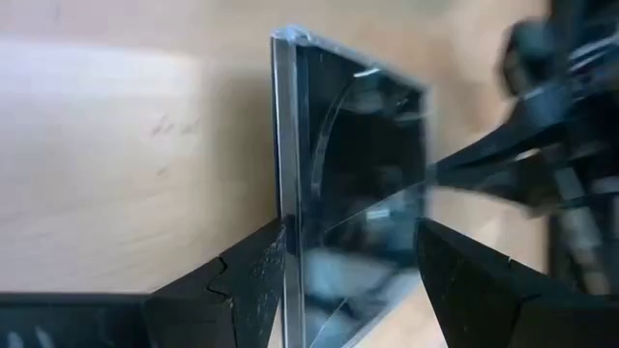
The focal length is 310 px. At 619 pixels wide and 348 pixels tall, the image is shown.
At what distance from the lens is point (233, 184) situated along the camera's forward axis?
0.132 m

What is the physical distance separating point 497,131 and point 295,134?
6.50 inches

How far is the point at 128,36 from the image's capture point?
10.3cm

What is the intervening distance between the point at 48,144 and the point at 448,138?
27.5 cm

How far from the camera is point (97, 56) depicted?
0.319ft

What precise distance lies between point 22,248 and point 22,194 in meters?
0.015

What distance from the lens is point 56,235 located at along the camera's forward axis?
9.1 cm

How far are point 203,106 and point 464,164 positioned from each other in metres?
0.183

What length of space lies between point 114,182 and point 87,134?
0.017m

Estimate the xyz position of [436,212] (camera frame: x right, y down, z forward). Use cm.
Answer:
(10.2, 2.9, 25.8)

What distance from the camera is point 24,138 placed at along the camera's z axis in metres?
0.086

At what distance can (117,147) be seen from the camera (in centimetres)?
10.2

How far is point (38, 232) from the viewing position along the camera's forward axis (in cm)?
8.9

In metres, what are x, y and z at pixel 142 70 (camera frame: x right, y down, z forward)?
(-0.058, -0.037, 0.106)

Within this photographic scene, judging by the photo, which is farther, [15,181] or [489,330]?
[15,181]

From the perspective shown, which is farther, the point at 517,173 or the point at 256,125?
the point at 517,173

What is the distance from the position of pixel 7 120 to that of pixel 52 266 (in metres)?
0.043

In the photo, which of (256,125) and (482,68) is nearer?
(256,125)

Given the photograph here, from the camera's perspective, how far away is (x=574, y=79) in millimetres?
164

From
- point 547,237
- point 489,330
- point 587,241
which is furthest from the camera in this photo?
point 547,237

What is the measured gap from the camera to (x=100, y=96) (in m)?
0.098

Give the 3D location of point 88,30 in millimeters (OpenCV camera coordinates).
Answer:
(-69, -45, 95)

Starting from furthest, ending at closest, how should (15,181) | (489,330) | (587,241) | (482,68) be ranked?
(482,68) > (587,241) > (15,181) > (489,330)
